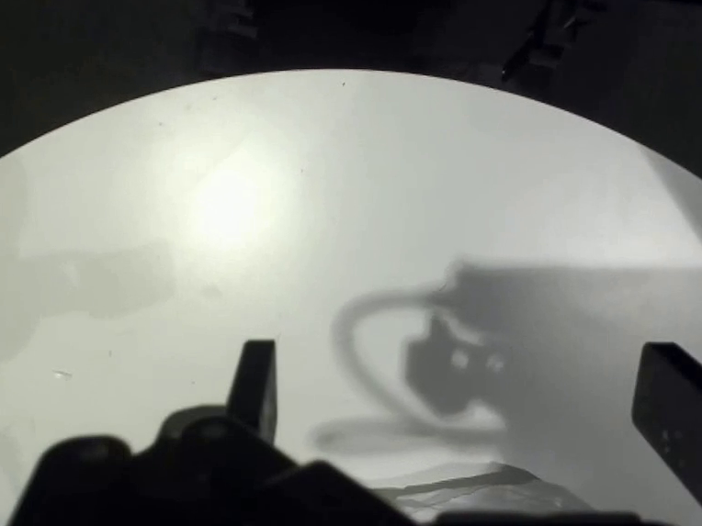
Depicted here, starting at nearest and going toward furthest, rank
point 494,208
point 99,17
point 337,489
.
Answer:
point 337,489
point 494,208
point 99,17

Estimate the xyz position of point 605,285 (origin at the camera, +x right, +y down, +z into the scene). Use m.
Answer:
(0.188, 0.017, 0.504)

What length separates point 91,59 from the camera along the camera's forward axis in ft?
4.164

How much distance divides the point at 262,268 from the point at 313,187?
7.2 centimetres

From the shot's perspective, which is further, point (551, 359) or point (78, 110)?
point (78, 110)

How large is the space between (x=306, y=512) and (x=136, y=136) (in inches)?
18.07

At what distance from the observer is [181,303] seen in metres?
0.506

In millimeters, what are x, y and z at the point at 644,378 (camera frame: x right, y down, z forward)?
(68, 27, 159)

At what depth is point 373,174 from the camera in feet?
1.642

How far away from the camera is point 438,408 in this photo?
509 mm

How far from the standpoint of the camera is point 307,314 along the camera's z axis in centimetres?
50.5

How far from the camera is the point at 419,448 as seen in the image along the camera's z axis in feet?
1.675

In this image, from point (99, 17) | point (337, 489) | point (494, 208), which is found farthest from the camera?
point (99, 17)

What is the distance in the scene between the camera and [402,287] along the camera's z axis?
1.655ft

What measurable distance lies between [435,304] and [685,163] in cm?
98.7

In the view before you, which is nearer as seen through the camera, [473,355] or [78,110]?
[473,355]

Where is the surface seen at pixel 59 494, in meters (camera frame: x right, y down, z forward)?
(-0.042, 0.034, 0.096)

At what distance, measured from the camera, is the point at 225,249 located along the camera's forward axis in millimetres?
504

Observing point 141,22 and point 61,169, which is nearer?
point 61,169

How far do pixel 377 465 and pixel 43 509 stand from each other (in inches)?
17.30

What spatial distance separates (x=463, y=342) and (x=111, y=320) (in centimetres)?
26.6

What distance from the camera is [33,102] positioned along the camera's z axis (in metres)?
1.275

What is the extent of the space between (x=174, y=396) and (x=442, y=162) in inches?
10.54
